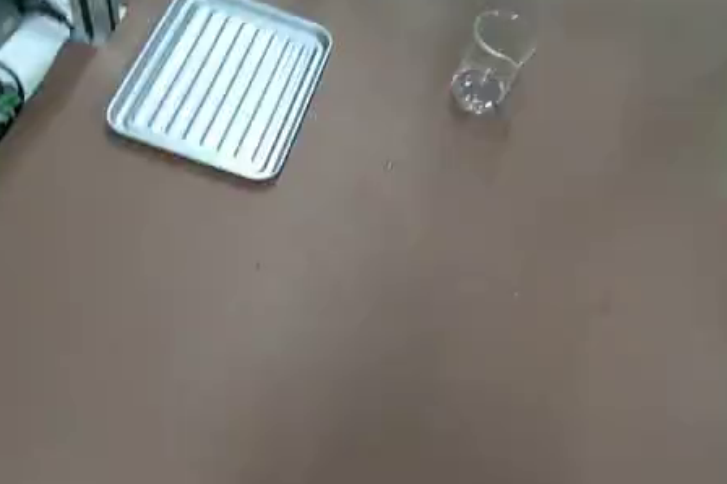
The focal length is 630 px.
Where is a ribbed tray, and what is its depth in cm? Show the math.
Position in the image: (216, 91)
Endpoints: (143, 50), (305, 112)
Size in pixels = sqrt((305 - 143)^2 + (112 - 50)^2) = 173 px
True size: about 20.1 cm
Depth = focal length * true size / size in pixels = 630 * 20.1 / 173 = 73.2 cm
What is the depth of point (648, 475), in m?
0.658
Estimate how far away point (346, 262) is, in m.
0.682
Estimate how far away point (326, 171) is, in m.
0.724
